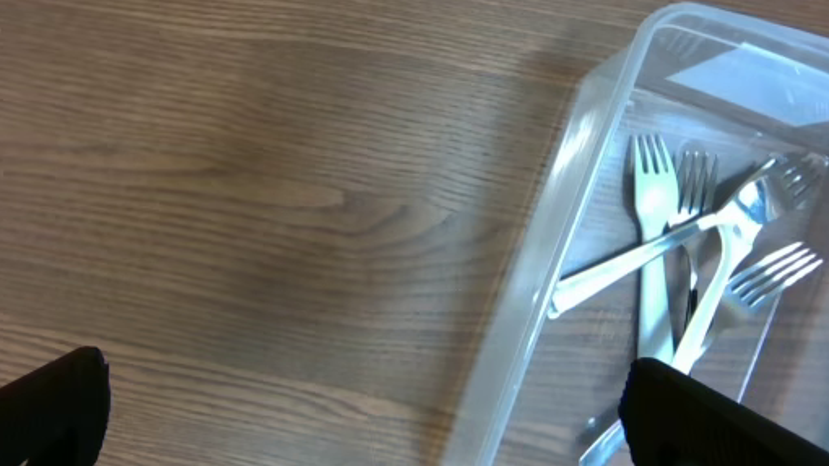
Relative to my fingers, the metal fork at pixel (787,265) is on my right.
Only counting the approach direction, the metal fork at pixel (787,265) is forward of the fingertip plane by 20.0 centimeters.
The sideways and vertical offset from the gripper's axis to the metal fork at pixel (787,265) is 25.9 centimeters to the right and 11.3 centimeters down.
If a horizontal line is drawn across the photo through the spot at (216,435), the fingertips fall above it.
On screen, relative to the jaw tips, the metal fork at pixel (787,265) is higher.
